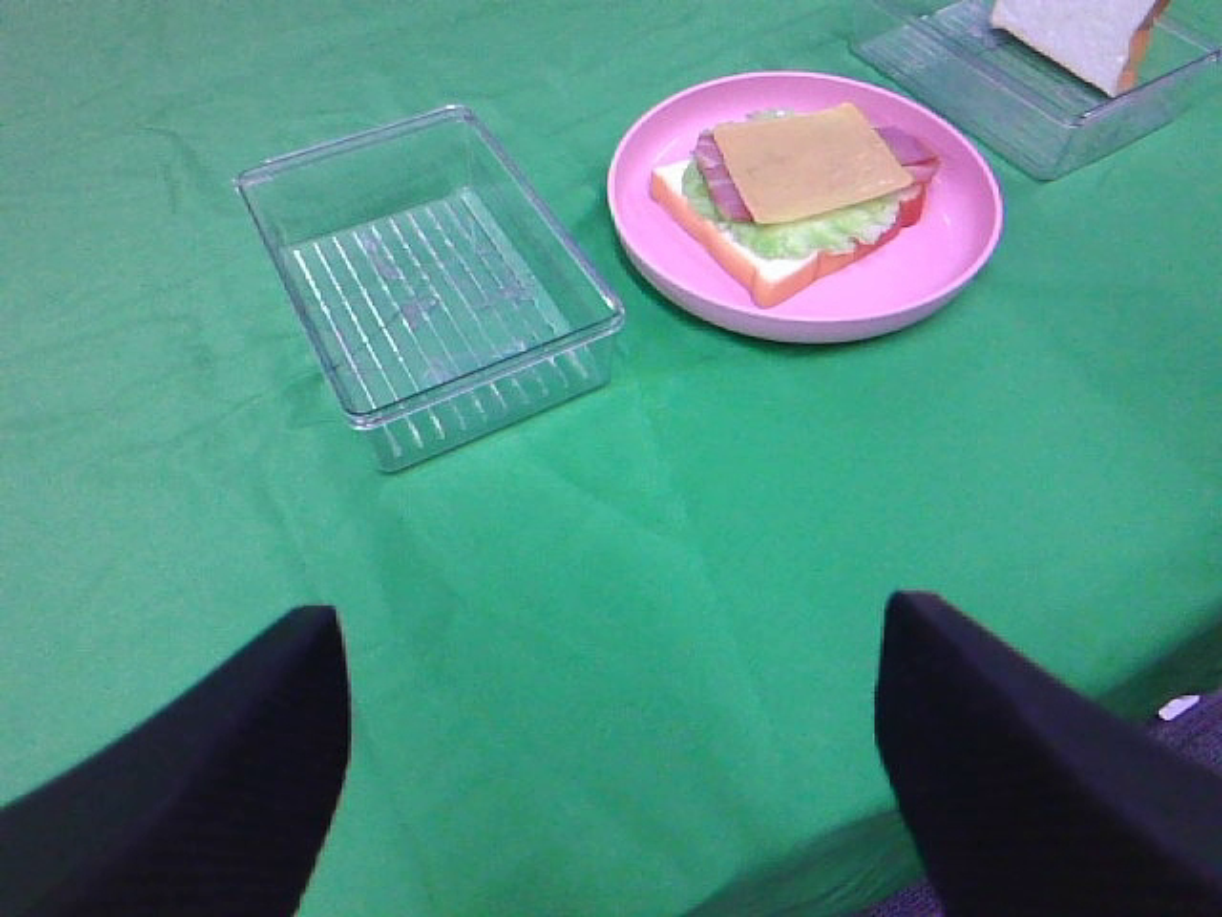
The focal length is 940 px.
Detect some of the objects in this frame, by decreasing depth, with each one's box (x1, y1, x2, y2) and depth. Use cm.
1. clear plastic container: [852, 0, 1222, 180]; 54.7 cm
2. sandwich: [649, 103, 939, 308]; 50.1 cm
3. pink plate: [607, 71, 1002, 342]; 50.0 cm
4. clear plastic container: [235, 105, 624, 472]; 49.9 cm
5. bread slice: [651, 160, 926, 308]; 48.0 cm

